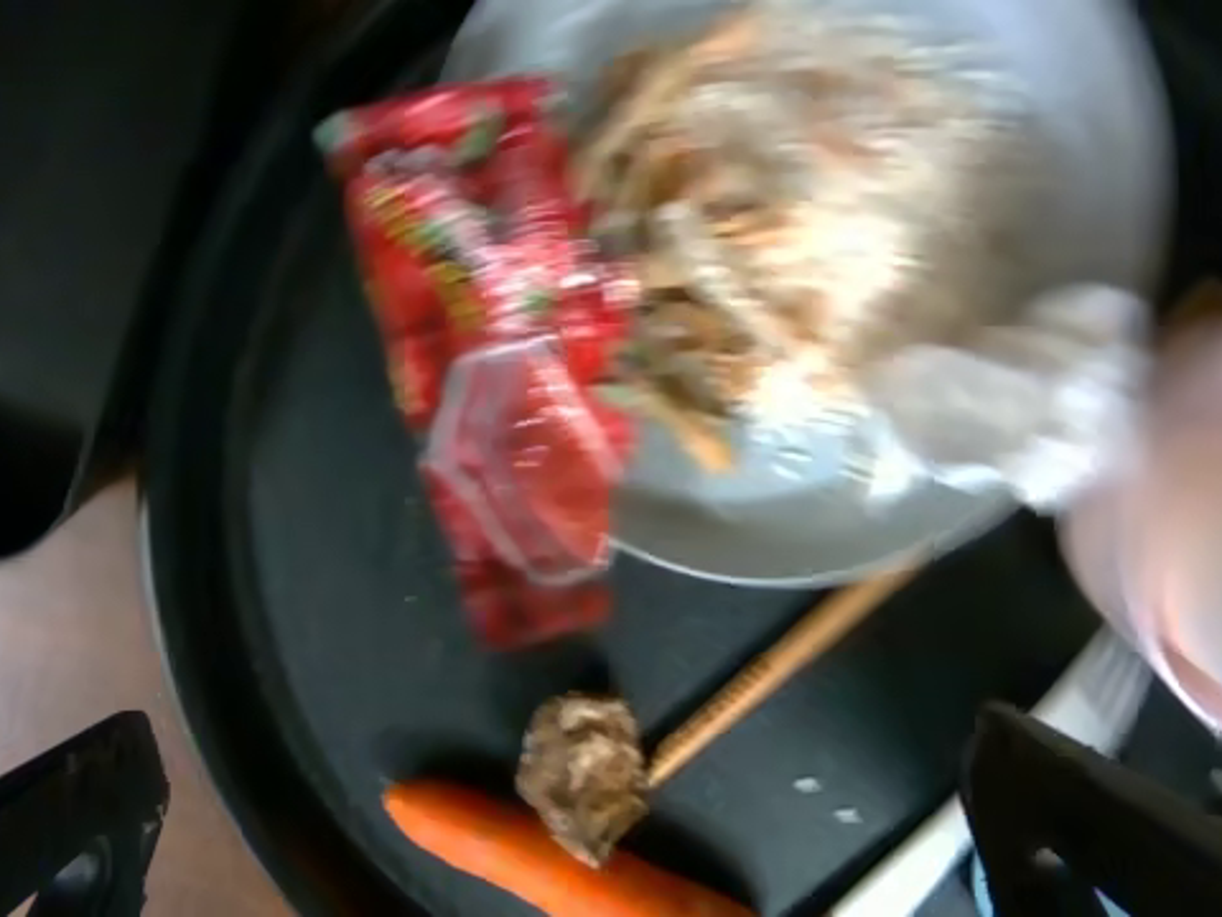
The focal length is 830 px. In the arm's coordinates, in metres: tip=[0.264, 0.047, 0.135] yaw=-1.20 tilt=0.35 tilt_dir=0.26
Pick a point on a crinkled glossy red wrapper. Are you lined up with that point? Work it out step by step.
Crinkled glossy red wrapper: at (492, 357)
Where the gripper would land: (550, 566)
Gap right in the picture ≈ -0.013 m
Gap up in the picture ≈ 0.047 m
Picture right, in the arm's axes = (cos(yaw), sin(yaw)) = (cos(-1.20), sin(-1.20)) = (0.362, -0.932)
Picture up, in the arm's axes = (-sin(yaw), cos(yaw)) = (0.932, 0.362)
Move = gap right * picture right + gap up * picture up = -0.013 * (0.362, -0.932) + 0.047 * (0.932, 0.362) = (0.039, 0.029) m
Target = tip + move = (0.264, 0.047) + (0.039, 0.029) = (0.303, 0.076) m
Length of the move = sqrt(0.039^2 + 0.029^2) = 0.049 m
Lined up (within 0.02 m)? 0.049 >= 0.02, so no
